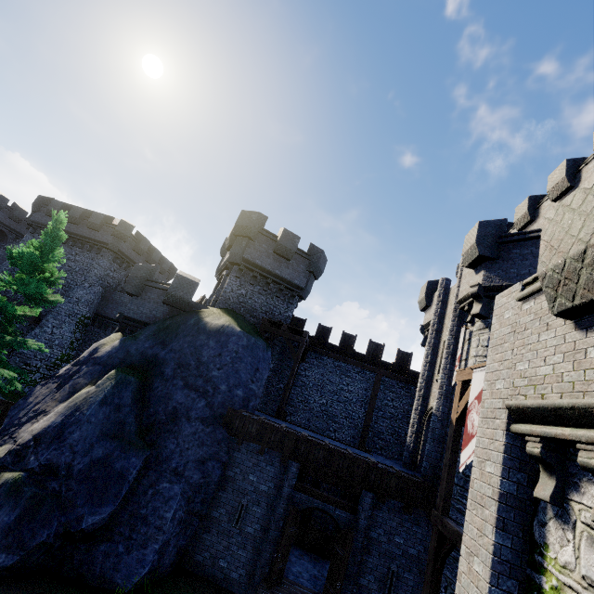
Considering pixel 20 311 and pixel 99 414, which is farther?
pixel 20 311

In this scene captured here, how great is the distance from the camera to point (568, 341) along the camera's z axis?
4406mm

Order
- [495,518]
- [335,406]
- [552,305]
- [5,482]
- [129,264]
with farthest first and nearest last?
1. [129,264]
2. [335,406]
3. [5,482]
4. [495,518]
5. [552,305]

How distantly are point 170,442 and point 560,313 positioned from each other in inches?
505

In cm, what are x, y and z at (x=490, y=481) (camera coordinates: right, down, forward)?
(337, 321, 518)

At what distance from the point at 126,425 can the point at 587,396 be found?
522 inches

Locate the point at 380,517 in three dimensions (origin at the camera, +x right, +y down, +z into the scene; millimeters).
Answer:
(3246, 8518, 11477)

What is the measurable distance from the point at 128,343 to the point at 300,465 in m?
9.86

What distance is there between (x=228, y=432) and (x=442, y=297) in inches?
562

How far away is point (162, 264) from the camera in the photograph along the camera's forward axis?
119 feet

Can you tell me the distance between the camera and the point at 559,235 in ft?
14.8

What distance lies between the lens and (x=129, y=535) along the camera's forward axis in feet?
32.6

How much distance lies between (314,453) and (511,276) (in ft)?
36.3

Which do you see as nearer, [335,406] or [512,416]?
[512,416]

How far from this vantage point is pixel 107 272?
29734 mm

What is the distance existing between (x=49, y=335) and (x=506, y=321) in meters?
32.5

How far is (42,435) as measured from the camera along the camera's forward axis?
1048 cm

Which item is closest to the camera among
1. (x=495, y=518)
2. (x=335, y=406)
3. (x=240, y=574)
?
(x=495, y=518)

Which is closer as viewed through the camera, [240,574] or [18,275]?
[240,574]

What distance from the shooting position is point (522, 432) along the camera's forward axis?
487 cm

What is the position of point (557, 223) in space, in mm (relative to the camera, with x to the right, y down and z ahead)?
(4071, -1154, 4645)

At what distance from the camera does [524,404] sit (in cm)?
482

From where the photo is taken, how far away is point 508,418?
5266 millimetres
